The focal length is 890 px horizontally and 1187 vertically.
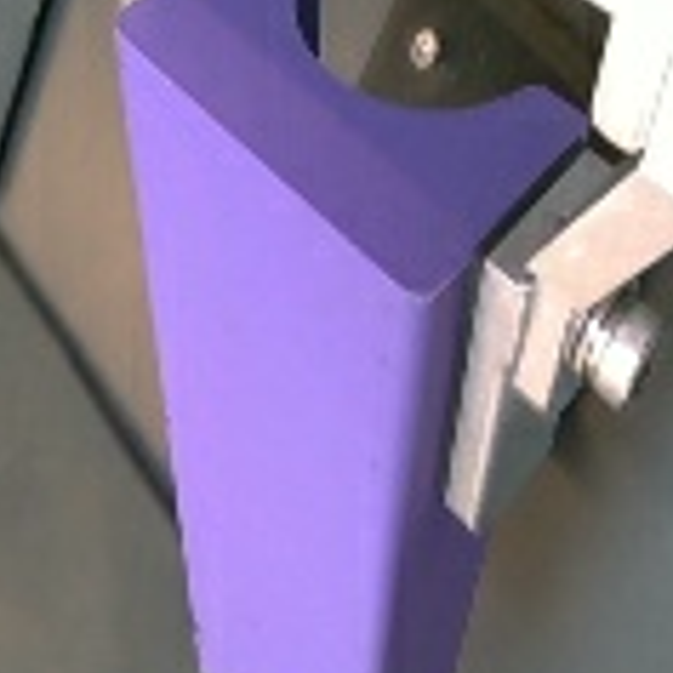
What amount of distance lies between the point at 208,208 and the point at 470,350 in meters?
0.041

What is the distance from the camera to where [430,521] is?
0.456 ft

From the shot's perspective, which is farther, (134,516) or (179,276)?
(134,516)

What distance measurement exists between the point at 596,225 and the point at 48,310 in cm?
40.3

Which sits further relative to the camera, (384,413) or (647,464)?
(647,464)

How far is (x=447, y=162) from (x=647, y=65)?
0.026 metres

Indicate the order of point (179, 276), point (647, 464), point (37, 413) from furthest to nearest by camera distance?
point (37, 413) > point (647, 464) > point (179, 276)

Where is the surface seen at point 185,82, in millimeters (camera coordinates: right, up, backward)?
(-20, 25, -123)

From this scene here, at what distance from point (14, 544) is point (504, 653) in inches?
8.98

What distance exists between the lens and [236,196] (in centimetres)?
12.3

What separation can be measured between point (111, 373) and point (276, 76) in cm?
33.6

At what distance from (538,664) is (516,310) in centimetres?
24.5

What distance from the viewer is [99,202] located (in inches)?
17.33

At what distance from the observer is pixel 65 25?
44.8 cm

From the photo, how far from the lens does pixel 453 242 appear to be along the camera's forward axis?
0.108m

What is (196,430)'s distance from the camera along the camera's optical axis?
16.8 cm

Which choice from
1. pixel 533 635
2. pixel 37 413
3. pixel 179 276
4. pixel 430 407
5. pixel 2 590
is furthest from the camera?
pixel 37 413

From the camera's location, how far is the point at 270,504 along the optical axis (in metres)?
0.157

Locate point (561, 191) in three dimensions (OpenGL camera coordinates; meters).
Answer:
(0.028, 0.013, -0.113)

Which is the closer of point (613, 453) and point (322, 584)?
point (322, 584)

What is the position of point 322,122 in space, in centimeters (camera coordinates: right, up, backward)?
(-0.2, 2.1, -11.9)

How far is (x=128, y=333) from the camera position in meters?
0.433

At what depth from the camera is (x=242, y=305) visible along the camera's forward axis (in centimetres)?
13.4
